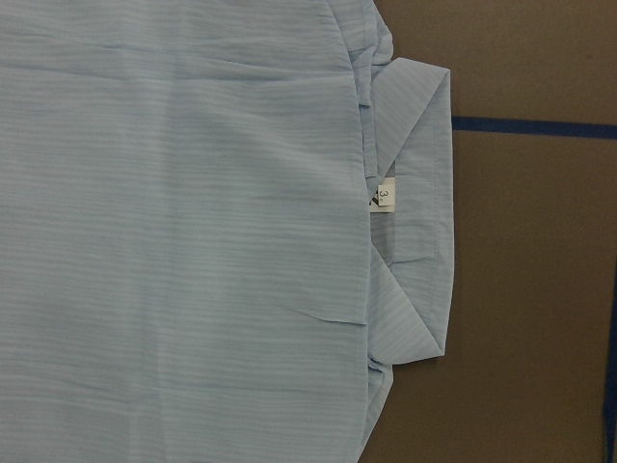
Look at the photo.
Point (39, 200) and point (574, 327): distance in m?
0.413 m.
What is the Euclidean distance between point (359, 374) and point (37, 52) in m?
0.360 m.
Please estimate how far point (398, 341) lies from point (213, 388). [m]
0.140 m.
Camera distance of point (39, 200) in m?
0.358 m.
From the camera's point of view, is point (359, 374) more than 0.14 m away? Return a boolean.
True
How far does the camera sit from point (574, 327) in m?
0.305 m.
Okay, point (37, 52) versus point (398, 341): which one's closer to the camera?
Point (398, 341).
